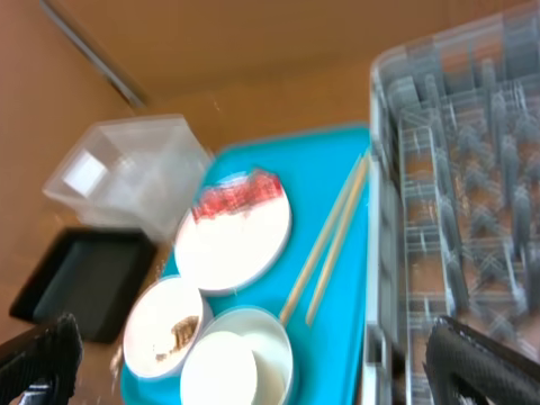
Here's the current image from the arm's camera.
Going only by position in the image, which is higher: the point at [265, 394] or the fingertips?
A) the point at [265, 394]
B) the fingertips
B
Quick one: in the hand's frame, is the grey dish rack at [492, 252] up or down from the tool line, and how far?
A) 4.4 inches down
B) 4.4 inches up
A
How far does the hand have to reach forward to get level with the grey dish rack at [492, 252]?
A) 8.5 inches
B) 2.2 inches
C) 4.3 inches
A
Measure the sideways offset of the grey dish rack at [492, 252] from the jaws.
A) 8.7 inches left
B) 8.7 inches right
B
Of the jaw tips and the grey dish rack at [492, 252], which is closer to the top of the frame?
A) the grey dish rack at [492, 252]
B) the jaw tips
A
